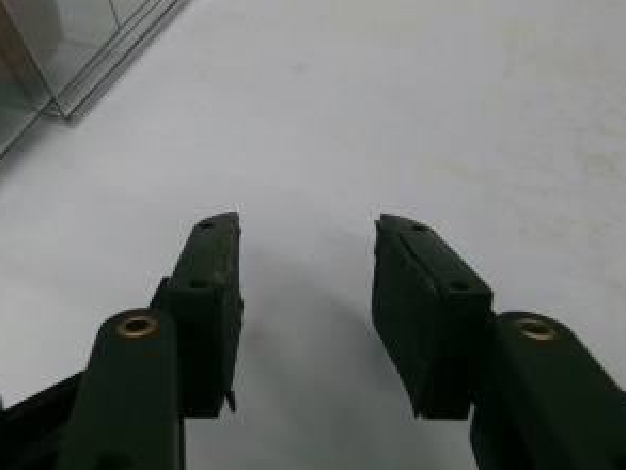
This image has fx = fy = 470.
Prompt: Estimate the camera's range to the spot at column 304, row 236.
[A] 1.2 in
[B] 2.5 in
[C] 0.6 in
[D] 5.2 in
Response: D

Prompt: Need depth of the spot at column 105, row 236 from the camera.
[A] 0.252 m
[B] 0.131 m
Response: B

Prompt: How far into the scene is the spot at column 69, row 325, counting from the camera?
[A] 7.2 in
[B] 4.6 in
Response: B

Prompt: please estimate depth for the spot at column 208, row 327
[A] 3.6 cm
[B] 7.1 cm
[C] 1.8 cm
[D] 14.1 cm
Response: B

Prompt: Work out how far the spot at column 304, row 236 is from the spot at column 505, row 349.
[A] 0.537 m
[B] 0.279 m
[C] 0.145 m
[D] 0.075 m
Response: D

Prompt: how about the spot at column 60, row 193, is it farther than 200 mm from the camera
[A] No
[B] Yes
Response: A

